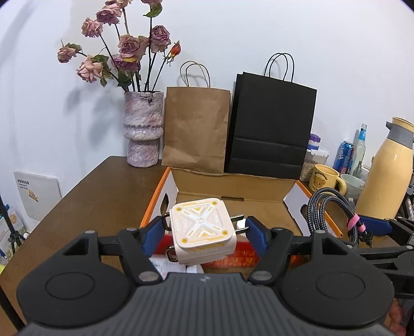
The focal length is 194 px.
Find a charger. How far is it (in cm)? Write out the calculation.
Position in the image: (203, 229)
Opposite edges: (172, 236), (233, 226)
Apparent size = √((233 - 172)² + (236 - 226)²) = 62 px
Real size ≈ 4.1 cm
Distance from the camera = focal length · real size / apparent size = 194 · 4.1 / 62 = 12.8 cm
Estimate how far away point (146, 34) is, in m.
0.523
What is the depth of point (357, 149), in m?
0.651
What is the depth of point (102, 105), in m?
0.625
